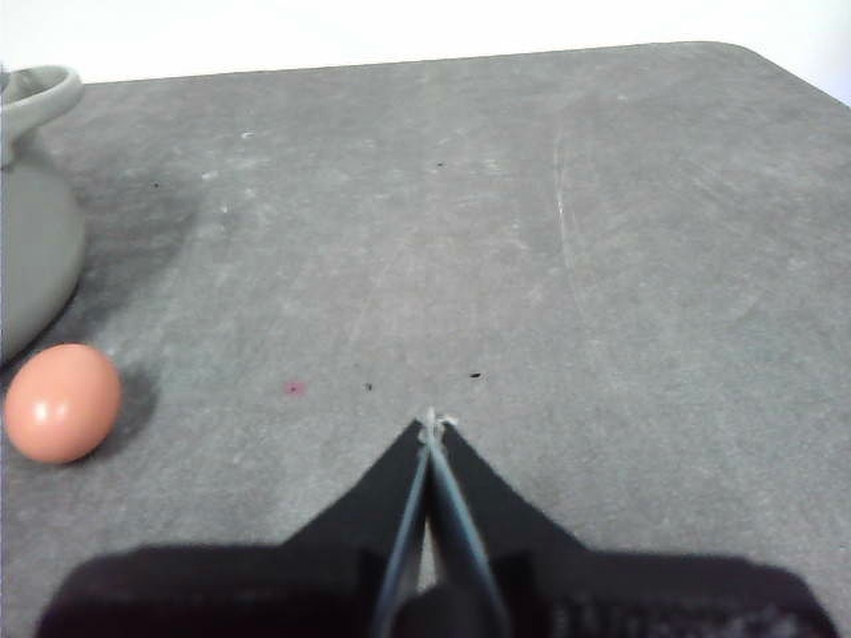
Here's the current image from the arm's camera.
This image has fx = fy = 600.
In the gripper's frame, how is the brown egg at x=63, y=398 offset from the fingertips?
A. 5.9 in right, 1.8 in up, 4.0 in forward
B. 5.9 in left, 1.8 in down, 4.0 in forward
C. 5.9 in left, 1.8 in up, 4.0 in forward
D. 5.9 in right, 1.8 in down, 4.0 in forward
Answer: B. 5.9 in left, 1.8 in down, 4.0 in forward
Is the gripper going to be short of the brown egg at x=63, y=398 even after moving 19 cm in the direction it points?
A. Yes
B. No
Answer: B. No
